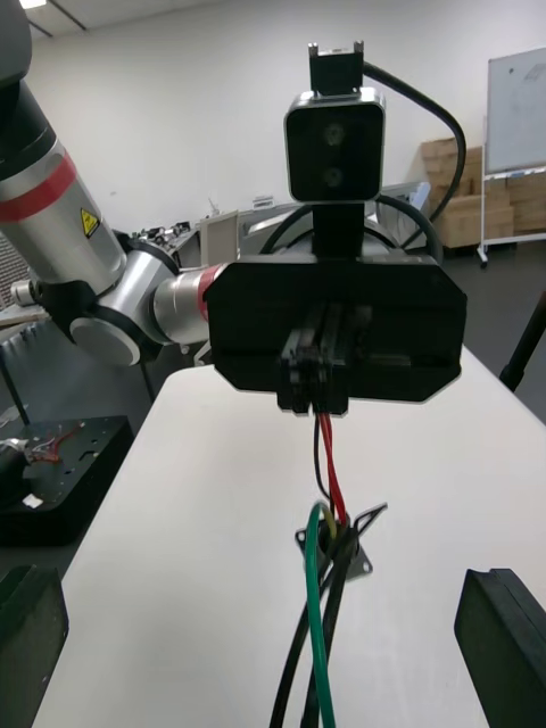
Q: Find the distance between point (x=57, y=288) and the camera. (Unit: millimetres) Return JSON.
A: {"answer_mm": 379}
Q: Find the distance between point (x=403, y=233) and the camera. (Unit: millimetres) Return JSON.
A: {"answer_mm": 4655}
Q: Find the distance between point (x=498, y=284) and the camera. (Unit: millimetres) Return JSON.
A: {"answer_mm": 3727}
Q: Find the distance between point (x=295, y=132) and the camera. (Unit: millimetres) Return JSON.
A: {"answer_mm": 191}
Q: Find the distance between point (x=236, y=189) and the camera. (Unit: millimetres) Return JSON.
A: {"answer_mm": 4549}
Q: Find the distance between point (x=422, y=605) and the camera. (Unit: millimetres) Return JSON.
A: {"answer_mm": 465}
